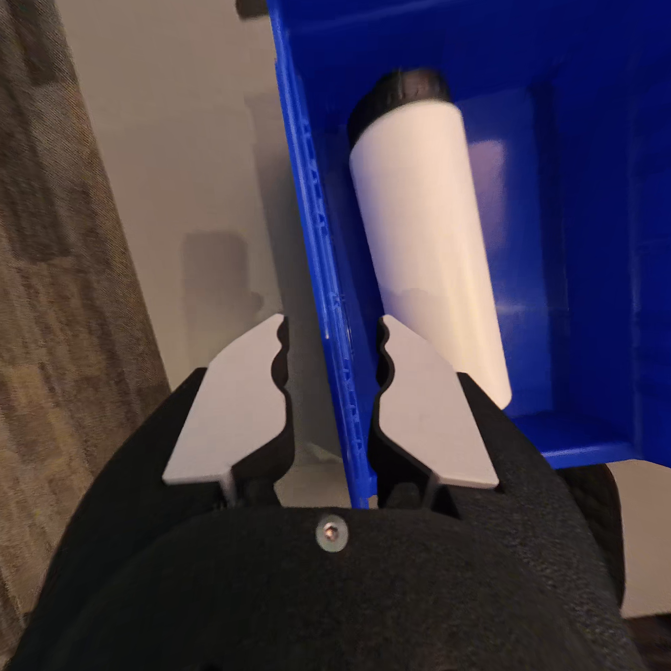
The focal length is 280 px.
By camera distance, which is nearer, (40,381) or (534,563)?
(534,563)

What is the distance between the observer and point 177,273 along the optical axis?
0.787 ft

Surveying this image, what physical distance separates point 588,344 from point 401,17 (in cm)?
24.7

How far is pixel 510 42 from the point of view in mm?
171

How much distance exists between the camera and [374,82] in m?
0.18

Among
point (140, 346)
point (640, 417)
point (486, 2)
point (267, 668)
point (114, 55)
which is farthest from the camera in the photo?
point (140, 346)

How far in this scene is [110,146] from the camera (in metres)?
0.23

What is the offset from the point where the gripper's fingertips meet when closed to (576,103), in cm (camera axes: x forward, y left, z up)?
(5.4, -17.1, 15.5)

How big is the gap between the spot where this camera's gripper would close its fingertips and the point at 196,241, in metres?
0.16

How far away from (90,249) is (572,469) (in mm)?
1312

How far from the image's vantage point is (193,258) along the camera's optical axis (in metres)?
0.24

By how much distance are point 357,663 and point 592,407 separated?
0.28 m

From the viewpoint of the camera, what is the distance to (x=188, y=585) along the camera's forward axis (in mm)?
43

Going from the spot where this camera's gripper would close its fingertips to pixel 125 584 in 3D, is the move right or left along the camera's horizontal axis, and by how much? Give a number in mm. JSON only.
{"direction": "left", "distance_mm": 31}

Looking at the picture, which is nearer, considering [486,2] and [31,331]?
[486,2]

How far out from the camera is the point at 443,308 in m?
0.17

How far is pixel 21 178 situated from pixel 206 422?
141.7 centimetres

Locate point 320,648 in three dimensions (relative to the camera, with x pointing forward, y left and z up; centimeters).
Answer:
(3.8, 0.2, -4.2)

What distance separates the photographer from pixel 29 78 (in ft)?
2.89

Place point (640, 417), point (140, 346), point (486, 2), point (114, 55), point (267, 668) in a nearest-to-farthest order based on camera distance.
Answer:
point (267, 668) < point (486, 2) < point (640, 417) < point (114, 55) < point (140, 346)

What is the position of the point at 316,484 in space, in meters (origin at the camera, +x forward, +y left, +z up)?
(0.266, 0.018, -0.140)

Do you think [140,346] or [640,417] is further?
[140,346]

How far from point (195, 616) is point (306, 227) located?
0.13 metres

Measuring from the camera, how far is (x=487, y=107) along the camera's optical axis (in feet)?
0.71

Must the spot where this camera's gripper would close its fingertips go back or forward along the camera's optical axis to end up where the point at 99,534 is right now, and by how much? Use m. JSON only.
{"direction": "back", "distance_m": 0.093}

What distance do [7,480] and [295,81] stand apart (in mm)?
1701

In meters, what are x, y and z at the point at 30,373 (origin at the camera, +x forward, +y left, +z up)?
(1.018, 1.104, -0.138)
